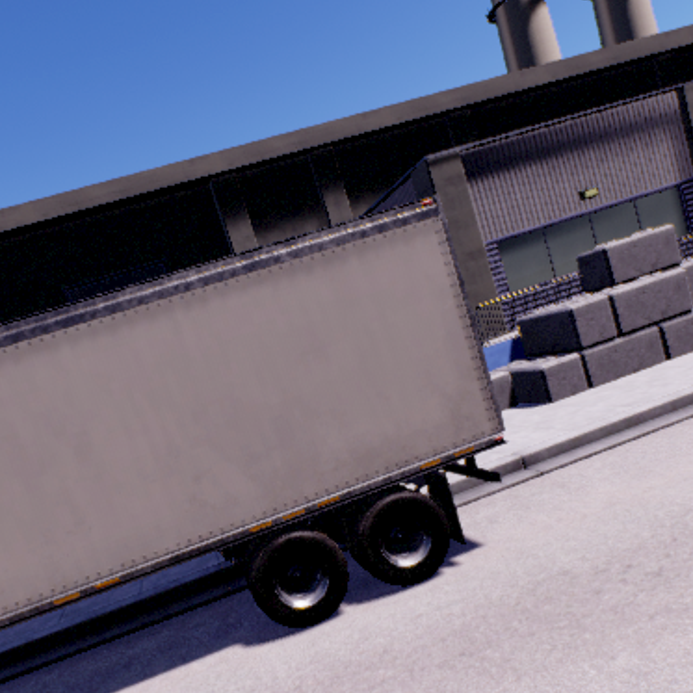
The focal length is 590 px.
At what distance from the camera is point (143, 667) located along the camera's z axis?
6.16 meters

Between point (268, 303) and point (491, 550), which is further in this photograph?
point (491, 550)

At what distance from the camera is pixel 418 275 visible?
6858 mm

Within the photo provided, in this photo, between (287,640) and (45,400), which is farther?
(287,640)

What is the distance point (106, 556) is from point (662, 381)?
10818 mm

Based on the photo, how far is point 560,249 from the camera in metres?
18.2

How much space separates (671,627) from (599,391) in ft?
29.2

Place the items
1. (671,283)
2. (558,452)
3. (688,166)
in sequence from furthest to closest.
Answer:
1. (688,166)
2. (671,283)
3. (558,452)

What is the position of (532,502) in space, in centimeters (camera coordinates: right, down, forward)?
(248, 218, 829)

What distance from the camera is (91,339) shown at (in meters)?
5.71

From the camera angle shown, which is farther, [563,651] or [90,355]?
[90,355]

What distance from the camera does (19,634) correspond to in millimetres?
7634

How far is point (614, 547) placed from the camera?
20.7ft

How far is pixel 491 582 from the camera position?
20.3 feet

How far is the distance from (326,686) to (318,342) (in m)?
3.40

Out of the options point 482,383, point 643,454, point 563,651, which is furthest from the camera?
point 643,454

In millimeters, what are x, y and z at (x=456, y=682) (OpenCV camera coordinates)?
(872, 2705, 4577)

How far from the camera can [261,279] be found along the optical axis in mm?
6306

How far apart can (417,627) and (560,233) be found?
14786 mm

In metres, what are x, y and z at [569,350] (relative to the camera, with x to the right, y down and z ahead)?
(4.74, 0.21, 13.91)

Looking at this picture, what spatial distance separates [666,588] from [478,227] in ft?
42.3

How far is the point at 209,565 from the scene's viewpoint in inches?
334

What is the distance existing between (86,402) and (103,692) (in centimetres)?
327
